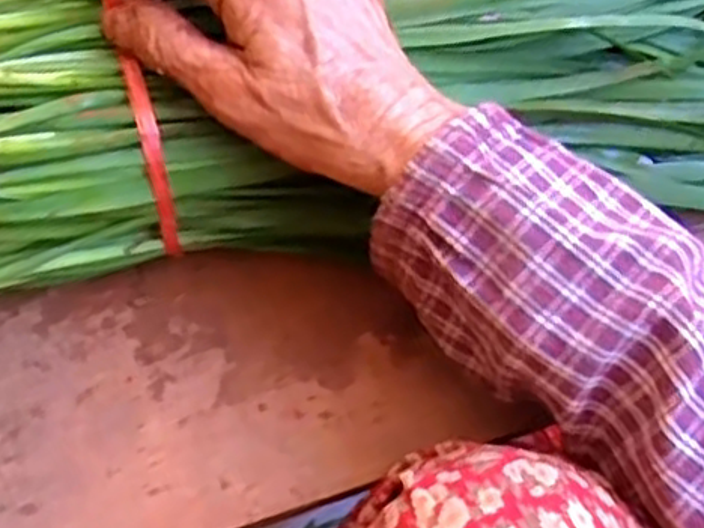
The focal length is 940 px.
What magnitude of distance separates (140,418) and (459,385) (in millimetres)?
123

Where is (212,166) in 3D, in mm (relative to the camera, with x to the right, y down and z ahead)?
(-51, -37, 357)

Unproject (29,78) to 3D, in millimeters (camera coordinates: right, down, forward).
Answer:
(-112, -65, 339)

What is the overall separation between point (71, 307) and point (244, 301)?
0.067 meters

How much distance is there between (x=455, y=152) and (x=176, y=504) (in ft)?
0.543

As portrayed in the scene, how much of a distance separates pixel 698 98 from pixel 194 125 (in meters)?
0.220

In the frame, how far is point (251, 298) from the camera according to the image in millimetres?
392

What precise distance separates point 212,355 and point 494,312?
0.132 m

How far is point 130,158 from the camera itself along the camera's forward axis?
1.127 feet

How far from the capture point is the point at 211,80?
32.0cm

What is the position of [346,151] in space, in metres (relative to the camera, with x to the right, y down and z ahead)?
(-0.001, -0.037, 0.311)

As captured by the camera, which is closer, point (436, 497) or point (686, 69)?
point (436, 497)

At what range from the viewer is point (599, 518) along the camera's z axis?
28.1 cm

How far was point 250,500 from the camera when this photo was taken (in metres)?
0.356

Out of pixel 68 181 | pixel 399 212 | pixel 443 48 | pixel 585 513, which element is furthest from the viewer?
pixel 443 48

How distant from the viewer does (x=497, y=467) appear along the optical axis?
0.288m

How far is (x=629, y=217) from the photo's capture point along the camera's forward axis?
309mm

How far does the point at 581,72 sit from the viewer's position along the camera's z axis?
39.1 cm

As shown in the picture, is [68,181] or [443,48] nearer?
[68,181]

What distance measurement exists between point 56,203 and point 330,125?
105mm

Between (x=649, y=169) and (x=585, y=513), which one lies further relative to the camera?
(x=649, y=169)

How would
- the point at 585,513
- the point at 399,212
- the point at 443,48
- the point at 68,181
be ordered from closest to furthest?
1. the point at 585,513
2. the point at 399,212
3. the point at 68,181
4. the point at 443,48

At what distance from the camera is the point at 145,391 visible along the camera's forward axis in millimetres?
372
